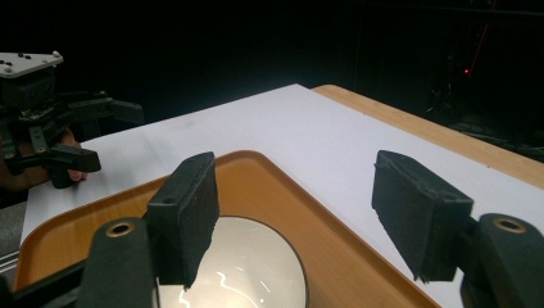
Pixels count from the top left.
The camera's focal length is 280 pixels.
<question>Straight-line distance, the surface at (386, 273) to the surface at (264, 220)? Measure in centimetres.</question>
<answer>About 12.3 centimeters.</answer>
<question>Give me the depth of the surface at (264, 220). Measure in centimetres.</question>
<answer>About 29.2 centimeters.</answer>
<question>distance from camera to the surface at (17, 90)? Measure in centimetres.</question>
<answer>About 27.4 centimeters.</answer>
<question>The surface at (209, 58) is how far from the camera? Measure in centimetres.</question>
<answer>About 102.7 centimeters.</answer>
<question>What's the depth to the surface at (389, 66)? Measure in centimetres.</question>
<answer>About 150.4 centimeters.</answer>
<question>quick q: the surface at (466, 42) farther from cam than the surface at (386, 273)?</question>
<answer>Yes.</answer>
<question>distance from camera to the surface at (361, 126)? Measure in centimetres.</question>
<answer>About 45.9 centimeters.</answer>
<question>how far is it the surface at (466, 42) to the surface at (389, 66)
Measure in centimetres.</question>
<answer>About 55.1 centimeters.</answer>
